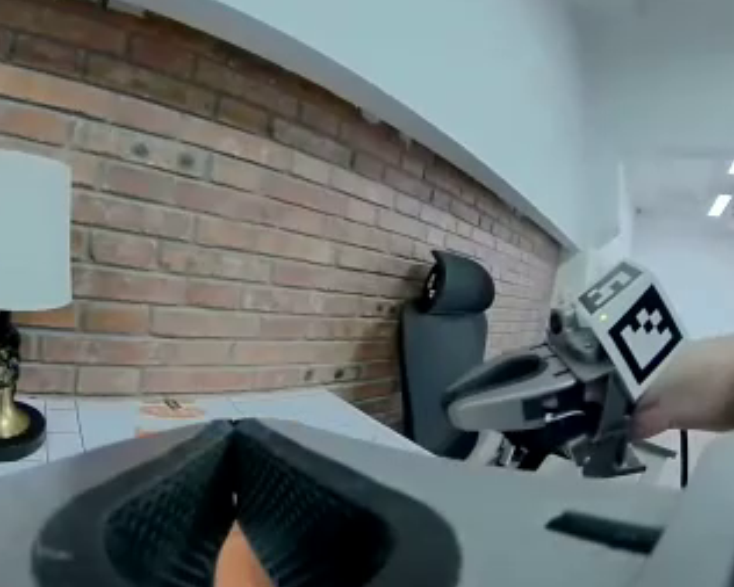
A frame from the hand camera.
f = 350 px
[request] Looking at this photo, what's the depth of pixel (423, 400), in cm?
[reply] 97.0 cm
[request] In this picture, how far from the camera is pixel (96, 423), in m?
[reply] 0.425 m
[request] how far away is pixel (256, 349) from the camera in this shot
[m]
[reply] 0.725 m
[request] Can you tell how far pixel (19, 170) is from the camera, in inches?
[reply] 9.0 in
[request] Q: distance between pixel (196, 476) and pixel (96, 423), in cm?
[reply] 52.6 cm
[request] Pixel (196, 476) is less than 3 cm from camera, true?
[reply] No
